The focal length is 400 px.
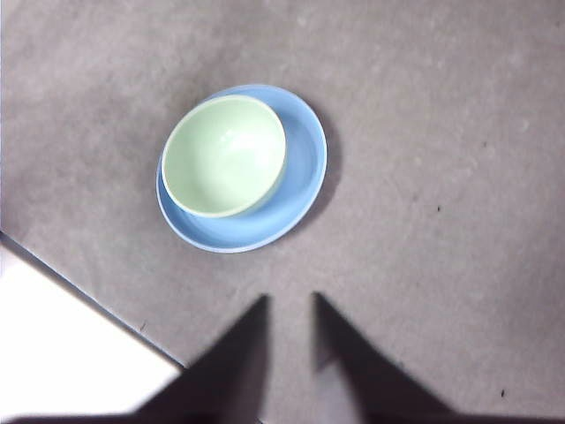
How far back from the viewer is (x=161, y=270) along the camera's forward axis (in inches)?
17.65

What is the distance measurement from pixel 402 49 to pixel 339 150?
0.482 ft

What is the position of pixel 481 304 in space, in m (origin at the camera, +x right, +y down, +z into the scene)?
(0.171, 0.083, 0.356)

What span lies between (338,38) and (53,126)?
41.6 cm

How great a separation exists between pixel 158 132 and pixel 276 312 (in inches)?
11.20

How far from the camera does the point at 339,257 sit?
40.0cm

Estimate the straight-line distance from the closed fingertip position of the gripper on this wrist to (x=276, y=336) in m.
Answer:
0.283

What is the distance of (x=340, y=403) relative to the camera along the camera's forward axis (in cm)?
8.1

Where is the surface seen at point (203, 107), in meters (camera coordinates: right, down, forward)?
(-0.094, -0.113, 0.435)

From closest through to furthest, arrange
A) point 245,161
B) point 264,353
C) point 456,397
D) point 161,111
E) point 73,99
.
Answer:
point 264,353 < point 456,397 < point 245,161 < point 161,111 < point 73,99

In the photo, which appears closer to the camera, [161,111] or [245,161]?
[245,161]

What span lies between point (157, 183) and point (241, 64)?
0.194 meters

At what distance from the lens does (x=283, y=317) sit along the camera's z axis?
39.4 cm

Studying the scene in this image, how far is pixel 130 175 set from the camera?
0.507 metres

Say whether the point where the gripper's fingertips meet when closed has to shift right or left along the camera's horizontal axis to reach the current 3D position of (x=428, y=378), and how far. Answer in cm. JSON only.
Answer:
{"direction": "right", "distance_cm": 11.9}

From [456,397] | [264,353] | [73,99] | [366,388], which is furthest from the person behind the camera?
[73,99]

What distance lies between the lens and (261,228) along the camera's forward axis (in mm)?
423

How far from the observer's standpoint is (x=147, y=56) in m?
0.572

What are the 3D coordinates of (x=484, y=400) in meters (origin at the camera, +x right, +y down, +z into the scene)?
(0.161, 0.157, 0.330)

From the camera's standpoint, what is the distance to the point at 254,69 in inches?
20.35

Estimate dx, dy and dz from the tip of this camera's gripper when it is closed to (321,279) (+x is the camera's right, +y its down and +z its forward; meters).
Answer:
(0.031, 0.039, 0.274)

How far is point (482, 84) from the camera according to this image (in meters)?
0.429

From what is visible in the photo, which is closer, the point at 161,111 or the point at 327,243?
the point at 327,243

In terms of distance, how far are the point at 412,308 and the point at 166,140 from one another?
35.7cm

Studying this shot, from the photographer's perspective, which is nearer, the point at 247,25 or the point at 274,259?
the point at 274,259

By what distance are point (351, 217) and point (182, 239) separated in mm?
194

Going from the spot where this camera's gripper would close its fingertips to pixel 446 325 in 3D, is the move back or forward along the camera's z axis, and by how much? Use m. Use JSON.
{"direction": "forward", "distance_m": 0.234}
